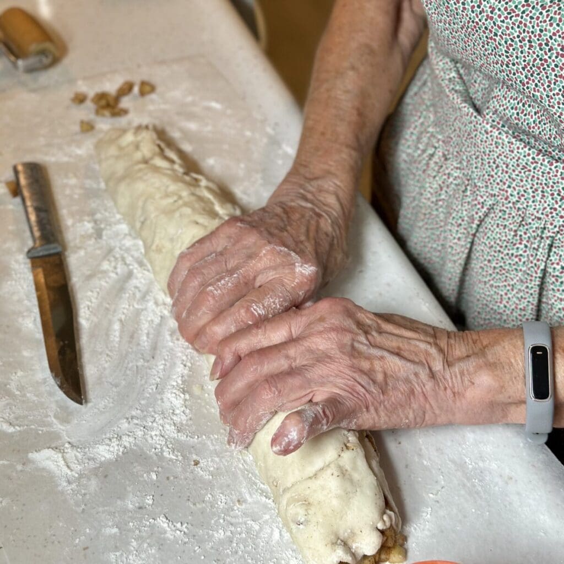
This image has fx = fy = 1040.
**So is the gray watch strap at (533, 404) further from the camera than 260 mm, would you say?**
yes

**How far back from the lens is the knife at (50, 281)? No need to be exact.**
about 76 cm

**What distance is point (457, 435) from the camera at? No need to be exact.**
about 69 cm

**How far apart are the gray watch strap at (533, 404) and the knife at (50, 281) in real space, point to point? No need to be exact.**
about 36 cm

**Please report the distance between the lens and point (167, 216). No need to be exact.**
about 78 cm

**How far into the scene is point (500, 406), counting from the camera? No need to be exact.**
about 66 cm

